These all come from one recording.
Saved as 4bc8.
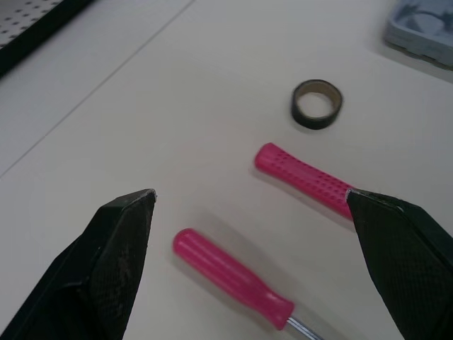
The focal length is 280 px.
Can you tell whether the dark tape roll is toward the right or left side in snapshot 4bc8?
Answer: Right
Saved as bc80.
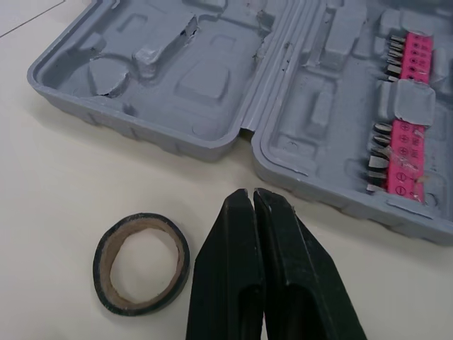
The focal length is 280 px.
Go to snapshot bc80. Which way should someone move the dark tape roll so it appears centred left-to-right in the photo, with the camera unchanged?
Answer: Right
